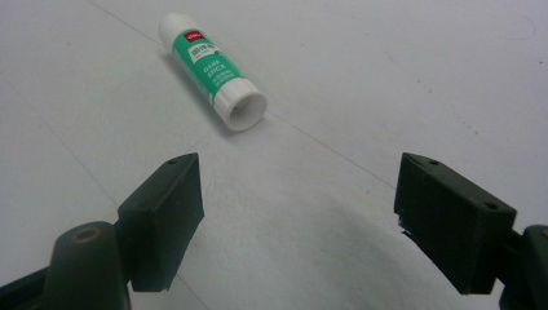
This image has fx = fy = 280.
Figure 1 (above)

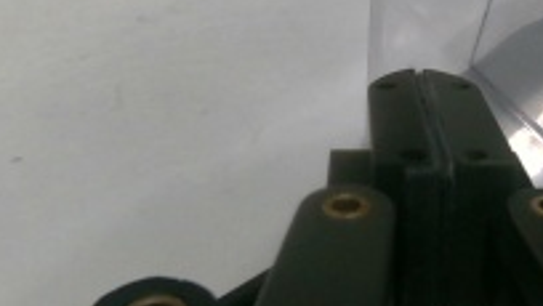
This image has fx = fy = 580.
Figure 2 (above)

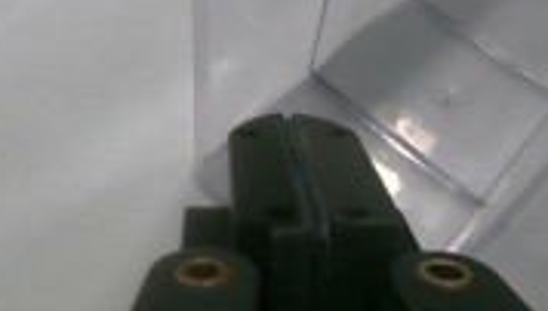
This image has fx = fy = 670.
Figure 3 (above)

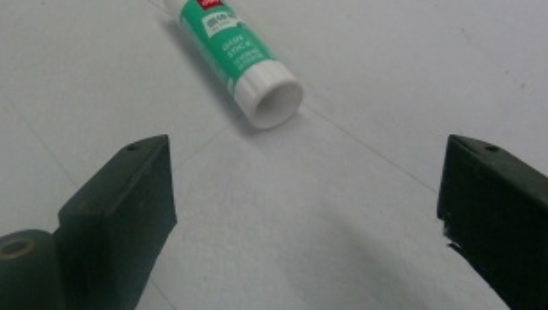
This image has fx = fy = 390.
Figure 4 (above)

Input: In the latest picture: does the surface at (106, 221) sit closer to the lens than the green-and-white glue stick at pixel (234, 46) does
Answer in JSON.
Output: {"answer": true}
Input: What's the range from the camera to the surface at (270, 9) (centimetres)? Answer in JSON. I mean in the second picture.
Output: {"answer_cm": 18.3}
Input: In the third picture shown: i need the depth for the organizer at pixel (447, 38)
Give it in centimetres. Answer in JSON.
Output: {"answer_cm": 18.7}
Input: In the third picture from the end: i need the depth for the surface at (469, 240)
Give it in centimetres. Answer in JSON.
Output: {"answer_cm": 8.4}
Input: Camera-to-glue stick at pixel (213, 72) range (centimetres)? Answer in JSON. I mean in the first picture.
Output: {"answer_cm": 15.2}
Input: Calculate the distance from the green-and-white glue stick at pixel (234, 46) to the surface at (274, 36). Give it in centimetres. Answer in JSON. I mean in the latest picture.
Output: {"answer_cm": 4.5}
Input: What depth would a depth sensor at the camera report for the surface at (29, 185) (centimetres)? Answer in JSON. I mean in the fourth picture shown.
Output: {"answer_cm": 16.1}
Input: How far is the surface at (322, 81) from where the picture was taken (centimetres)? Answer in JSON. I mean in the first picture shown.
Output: {"answer_cm": 17.8}
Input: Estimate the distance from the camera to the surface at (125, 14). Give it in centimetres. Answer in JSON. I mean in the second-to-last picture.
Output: {"answer_cm": 17.9}
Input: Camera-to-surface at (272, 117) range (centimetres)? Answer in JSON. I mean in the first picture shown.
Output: {"answer_cm": 16.5}
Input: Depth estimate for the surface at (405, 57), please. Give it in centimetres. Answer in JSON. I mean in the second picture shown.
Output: {"answer_cm": 17.1}
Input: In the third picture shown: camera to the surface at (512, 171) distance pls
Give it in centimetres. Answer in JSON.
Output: {"answer_cm": 16.2}
